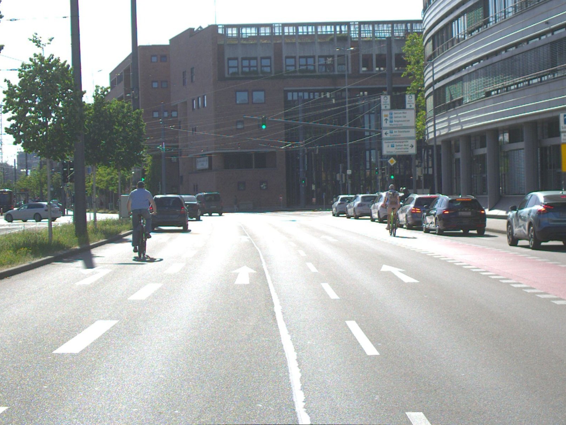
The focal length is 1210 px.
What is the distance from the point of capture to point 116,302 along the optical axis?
17163 millimetres

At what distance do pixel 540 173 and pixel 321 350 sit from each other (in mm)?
43260

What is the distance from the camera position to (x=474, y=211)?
1714 inches

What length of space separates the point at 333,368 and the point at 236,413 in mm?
2322

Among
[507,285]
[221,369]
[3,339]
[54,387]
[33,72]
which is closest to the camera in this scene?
[54,387]

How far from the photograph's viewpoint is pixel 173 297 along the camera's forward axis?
17.8 metres

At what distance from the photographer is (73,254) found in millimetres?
28687

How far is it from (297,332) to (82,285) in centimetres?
702

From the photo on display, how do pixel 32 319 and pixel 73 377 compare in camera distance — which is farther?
pixel 32 319

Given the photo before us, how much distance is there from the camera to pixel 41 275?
22.2 metres

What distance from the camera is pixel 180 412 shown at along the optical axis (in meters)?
8.58

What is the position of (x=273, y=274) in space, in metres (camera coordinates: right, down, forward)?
(-0.17, 1.14, 22.47)

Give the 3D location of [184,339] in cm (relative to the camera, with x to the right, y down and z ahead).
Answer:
(-103, 132, 1268)

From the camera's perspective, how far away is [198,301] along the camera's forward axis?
56.3ft

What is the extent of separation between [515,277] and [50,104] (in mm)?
18027

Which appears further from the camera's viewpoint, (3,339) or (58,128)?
(58,128)

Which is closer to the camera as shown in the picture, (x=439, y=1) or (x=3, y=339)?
(x=3, y=339)

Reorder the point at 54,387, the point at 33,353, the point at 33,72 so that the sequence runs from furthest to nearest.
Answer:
the point at 33,72 → the point at 33,353 → the point at 54,387

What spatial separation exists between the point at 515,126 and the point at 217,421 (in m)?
53.0

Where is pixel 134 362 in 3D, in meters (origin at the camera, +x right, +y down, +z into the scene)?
(-1.37, 1.38, 11.22)

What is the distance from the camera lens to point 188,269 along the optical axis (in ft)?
78.0

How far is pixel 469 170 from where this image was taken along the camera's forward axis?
70588 mm

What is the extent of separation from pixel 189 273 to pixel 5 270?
3.34 meters
